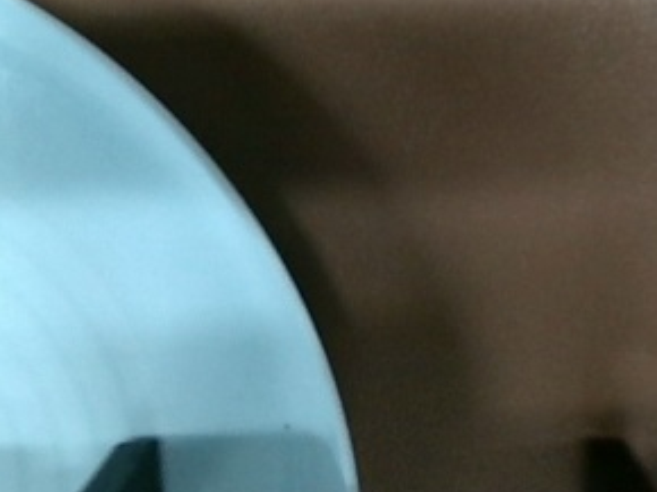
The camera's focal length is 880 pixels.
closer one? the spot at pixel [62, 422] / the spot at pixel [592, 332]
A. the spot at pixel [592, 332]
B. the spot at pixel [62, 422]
A

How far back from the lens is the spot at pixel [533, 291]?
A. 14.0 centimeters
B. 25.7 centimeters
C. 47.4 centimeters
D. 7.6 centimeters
A

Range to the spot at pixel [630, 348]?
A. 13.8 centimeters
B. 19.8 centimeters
A

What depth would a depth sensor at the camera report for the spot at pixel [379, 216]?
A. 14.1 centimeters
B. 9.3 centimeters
A

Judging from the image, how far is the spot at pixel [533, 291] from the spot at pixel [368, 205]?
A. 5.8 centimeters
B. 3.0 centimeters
B

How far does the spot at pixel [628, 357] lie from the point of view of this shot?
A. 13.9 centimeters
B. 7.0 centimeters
A

